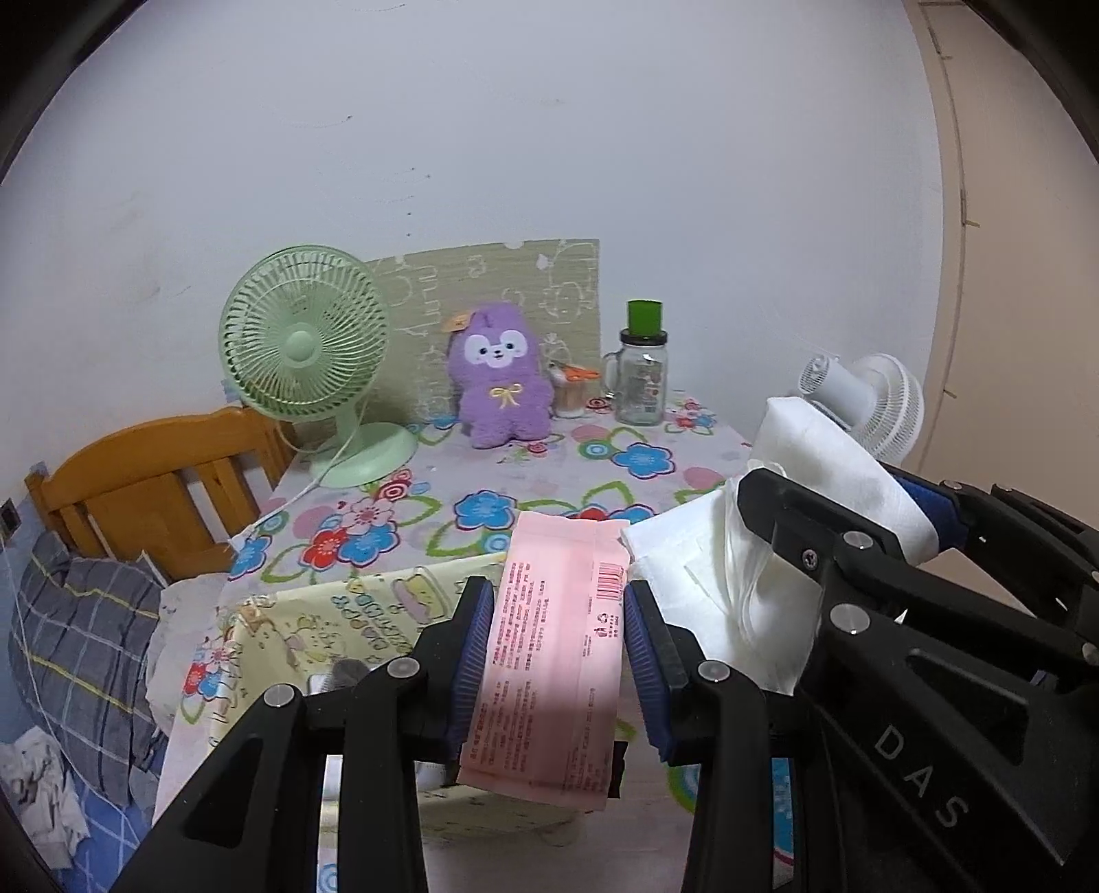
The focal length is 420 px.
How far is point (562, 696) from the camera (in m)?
0.10
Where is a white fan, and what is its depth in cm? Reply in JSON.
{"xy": [876, 398], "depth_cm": 65.8}
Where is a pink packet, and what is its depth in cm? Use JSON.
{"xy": [540, 739], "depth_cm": 9.4}
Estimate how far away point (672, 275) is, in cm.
66.8
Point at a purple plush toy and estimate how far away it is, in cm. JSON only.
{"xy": [494, 354], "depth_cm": 58.3}
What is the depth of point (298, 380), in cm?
40.9
